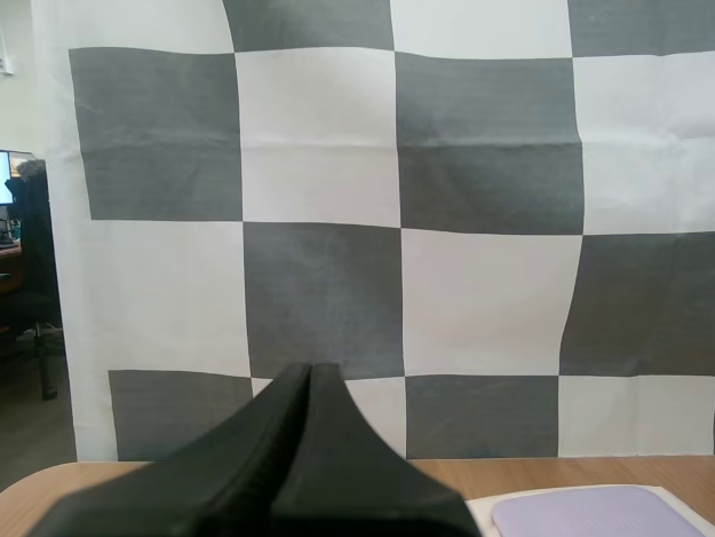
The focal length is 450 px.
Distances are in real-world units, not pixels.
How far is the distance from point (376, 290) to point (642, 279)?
0.238 meters

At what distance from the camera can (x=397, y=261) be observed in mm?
419

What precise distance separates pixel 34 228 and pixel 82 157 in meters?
2.251

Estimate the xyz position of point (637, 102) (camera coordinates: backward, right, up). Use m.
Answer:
(-0.360, 0.231, 0.137)

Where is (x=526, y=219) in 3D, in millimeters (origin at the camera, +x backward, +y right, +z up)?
(-383, 147, 43)

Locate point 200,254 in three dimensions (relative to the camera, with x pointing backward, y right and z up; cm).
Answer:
(-43.1, -15.1, 1.3)

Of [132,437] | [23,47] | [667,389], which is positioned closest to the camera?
[667,389]

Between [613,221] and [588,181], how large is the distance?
0.041 meters

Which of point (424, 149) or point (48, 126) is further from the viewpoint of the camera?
point (48, 126)

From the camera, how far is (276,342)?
442mm

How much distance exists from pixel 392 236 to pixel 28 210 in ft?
8.086

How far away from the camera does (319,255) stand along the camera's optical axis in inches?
16.70

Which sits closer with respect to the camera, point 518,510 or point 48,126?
point 518,510

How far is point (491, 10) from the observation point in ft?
1.196

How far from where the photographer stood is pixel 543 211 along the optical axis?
0.377m

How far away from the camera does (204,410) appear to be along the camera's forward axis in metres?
0.458

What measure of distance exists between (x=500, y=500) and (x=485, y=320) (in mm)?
177

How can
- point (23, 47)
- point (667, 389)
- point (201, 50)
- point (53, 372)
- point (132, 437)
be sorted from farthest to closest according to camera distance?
point (23, 47)
point (53, 372)
point (132, 437)
point (667, 389)
point (201, 50)

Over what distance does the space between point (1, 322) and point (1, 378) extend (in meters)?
0.357

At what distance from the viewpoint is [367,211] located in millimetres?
410

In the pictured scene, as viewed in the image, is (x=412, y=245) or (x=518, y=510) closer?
(x=518, y=510)

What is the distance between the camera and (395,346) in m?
0.439

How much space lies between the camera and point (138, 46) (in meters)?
0.403
